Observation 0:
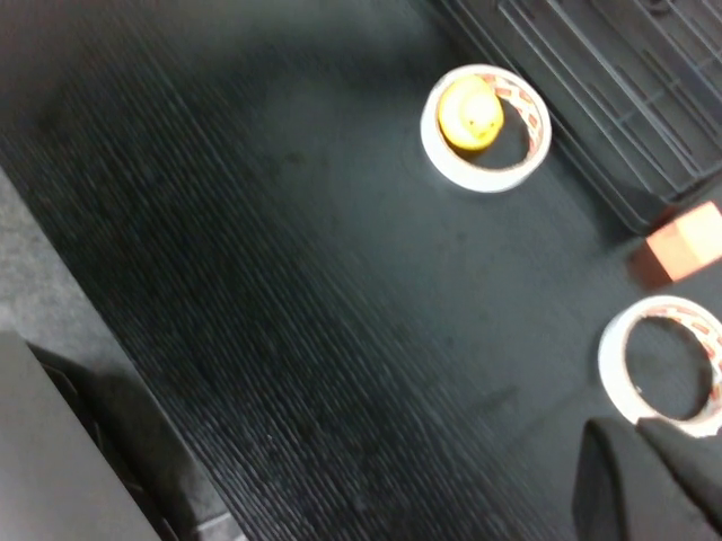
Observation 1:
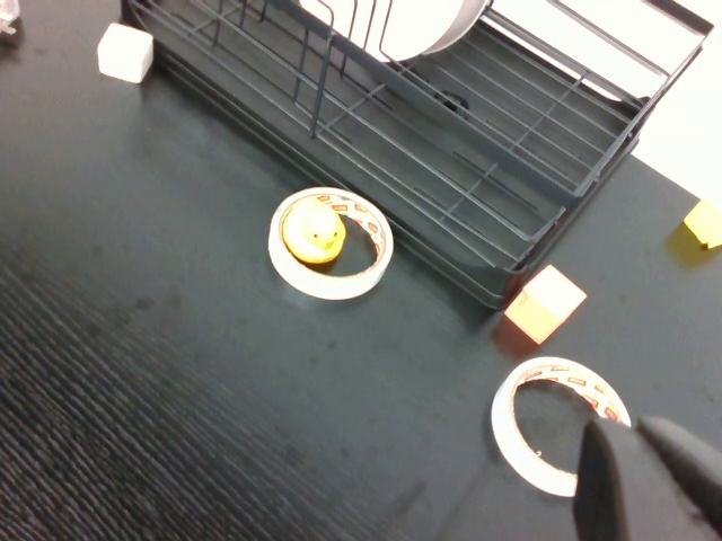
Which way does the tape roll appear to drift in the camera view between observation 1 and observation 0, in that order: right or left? Right
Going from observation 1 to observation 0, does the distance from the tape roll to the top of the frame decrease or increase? Decrease
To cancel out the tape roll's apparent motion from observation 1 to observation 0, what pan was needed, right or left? Right
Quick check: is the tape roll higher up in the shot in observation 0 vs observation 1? Yes
